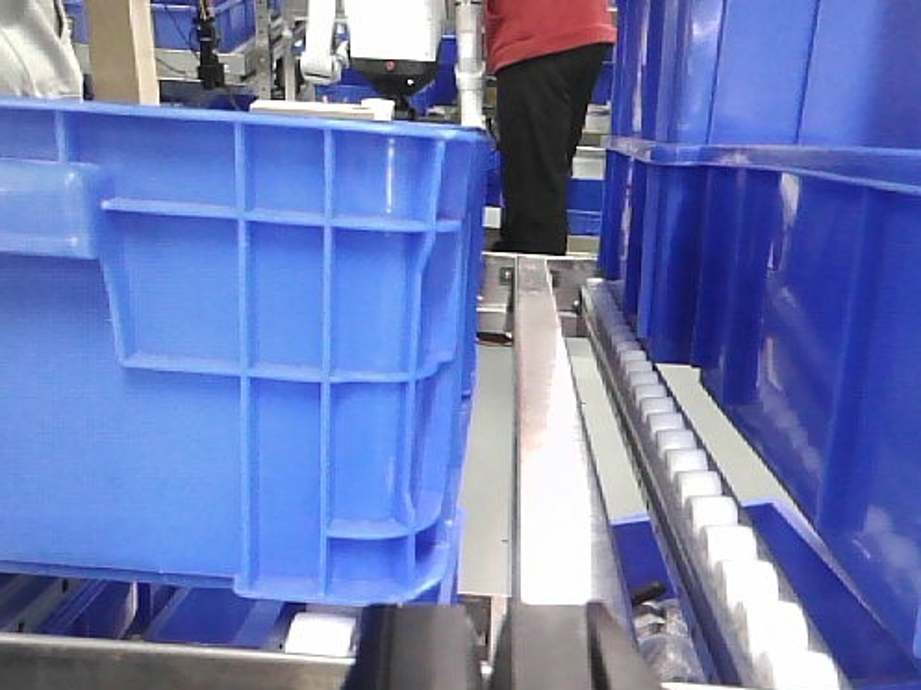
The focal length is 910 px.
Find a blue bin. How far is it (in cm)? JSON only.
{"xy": [186, 334], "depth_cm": 29.4}
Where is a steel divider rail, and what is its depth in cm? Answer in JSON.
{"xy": [542, 446], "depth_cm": 48.7}
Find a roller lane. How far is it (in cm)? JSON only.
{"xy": [705, 529], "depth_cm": 42.1}
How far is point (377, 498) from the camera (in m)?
0.310
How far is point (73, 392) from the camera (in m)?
0.307
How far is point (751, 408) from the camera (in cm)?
54.8
